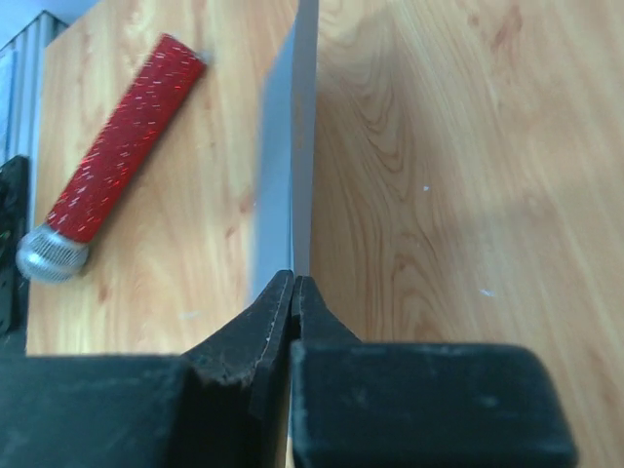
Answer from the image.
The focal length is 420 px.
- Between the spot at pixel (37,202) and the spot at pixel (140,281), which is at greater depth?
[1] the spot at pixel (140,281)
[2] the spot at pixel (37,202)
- 2
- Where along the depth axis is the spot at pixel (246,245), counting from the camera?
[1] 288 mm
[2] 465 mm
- 1
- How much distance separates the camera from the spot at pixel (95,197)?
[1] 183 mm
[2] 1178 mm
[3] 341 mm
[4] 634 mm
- 3
